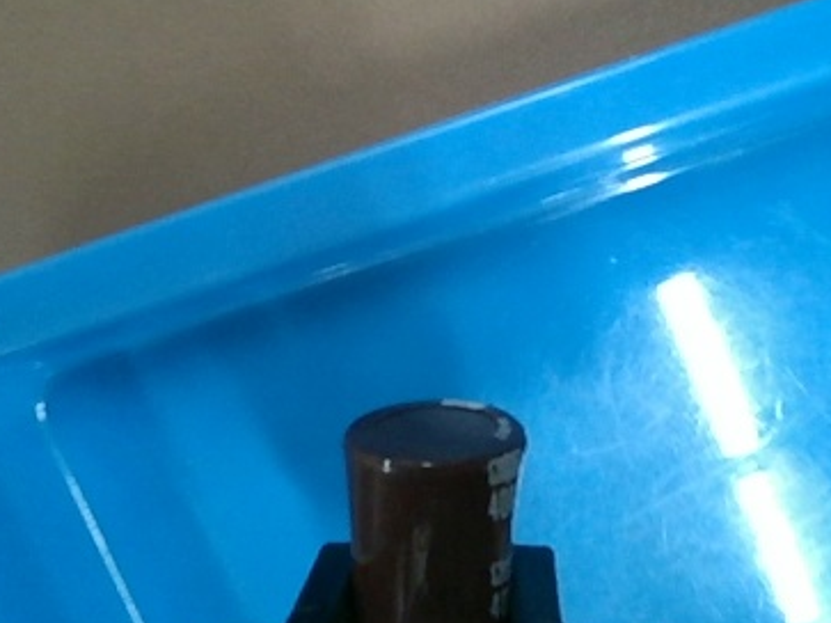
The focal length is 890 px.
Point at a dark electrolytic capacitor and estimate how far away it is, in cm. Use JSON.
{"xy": [429, 466], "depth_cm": 13.4}
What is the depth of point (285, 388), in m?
0.186
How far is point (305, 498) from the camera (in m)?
0.193
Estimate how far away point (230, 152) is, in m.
0.177
